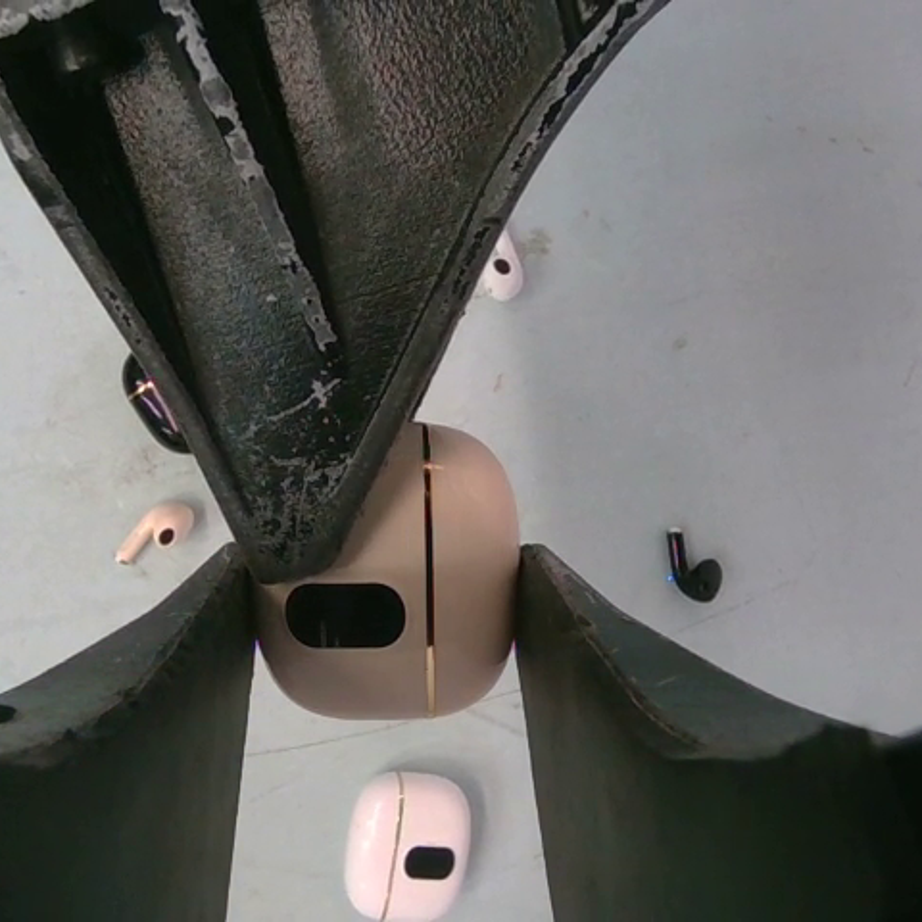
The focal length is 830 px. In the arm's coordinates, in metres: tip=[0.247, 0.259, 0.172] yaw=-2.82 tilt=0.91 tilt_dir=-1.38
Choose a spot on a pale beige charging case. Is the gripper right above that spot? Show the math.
Pale beige charging case: pixel (385, 634)
Spot straight below the gripper: (385, 561)
Offset right in the image: about -0.003 m
Offset up in the image: about -0.009 m
Image right, in the arm's axes = (cos(yaw), sin(yaw)) = (cos(-2.82), sin(-2.82)) = (-0.949, -0.316)
Image up, in the arm's axes = (-sin(yaw), cos(yaw)) = (0.316, -0.949)
Move = offset right * image right + offset up * image up = -0.003 * (-0.949, -0.316) + (-0.009) * (0.316, -0.949) = (0.000, 0.009) m
New position = tip + move = (0.247, 0.259) + (0.000, 0.009) = (0.247, 0.268) m
Distance to move = sqrt(0.000^2 + 0.009^2) = 0.009 m
Lined up (within 0.02 m)? 0.009 < 0.02, so yes
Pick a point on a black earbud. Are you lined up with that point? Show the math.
Black earbud: pixel (696, 577)
Spot straight below the gripper: (385, 561)
Offset right in the image: about 0.150 m
Offset up in the image: about -0.027 m
Image right, in the arm's axes = (cos(yaw), sin(yaw)) = (cos(-2.82), sin(-2.82)) = (-0.949, -0.316)
Image up, in the arm's axes = (-sin(yaw), cos(yaw)) = (0.316, -0.949)
Move = offset right * image right + offset up * image up = 0.150 * (-0.949, -0.316) + (-0.027) * (0.316, -0.949) = (-0.151, -0.022) m
New position = tip + move = (0.247, 0.259) + (-0.151, -0.022) = (0.096, 0.237) m
Distance to move = sqrt((-0.151)^2 + (-0.022)^2) = 0.153 m
Lined up (within 0.02 m)? 0.153 >= 0.02, so no
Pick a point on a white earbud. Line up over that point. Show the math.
White earbud: pixel (509, 277)
Spot straight below the gripper: (385, 561)
Offset right in the image: about 0.071 m
Offset up in the image: about 0.089 m
Image right, in the arm's axes = (cos(yaw), sin(yaw)) = (cos(-2.82), sin(-2.82)) = (-0.949, -0.316)
Image up, in the arm's axes = (-sin(yaw), cos(yaw)) = (0.316, -0.949)
Move = offset right * image right + offset up * image up = 0.071 * (-0.949, -0.316) + 0.089 * (0.316, -0.949) = (-0.039, -0.107) m
New position = tip + move = (0.247, 0.259) + (-0.039, -0.107) = (0.208, 0.152) m
Distance to move = sqrt((-0.039)^2 + (-0.107)^2) = 0.114 m
Already lined up (within 0.02 m)? 0.114 >= 0.02, so no
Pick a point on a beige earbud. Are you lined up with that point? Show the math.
Beige earbud: pixel (164, 527)
Spot straight below the gripper: (385, 561)
Offset right in the image: about -0.054 m
Offset up in the image: about -0.002 m
Image right, in the arm's axes = (cos(yaw), sin(yaw)) = (cos(-2.82), sin(-2.82)) = (-0.949, -0.316)
Image up, in the arm's axes = (-sin(yaw), cos(yaw)) = (0.316, -0.949)
Move = offset right * image right + offset up * image up = -0.054 * (-0.949, -0.316) + (-0.002) * (0.316, -0.949) = (0.051, 0.019) m
New position = tip + move = (0.247, 0.259) + (0.051, 0.019) = (0.298, 0.278) m
Distance to move = sqrt(0.051^2 + 0.019^2) = 0.054 m
Lined up (within 0.02 m)? 0.054 >= 0.02, so no
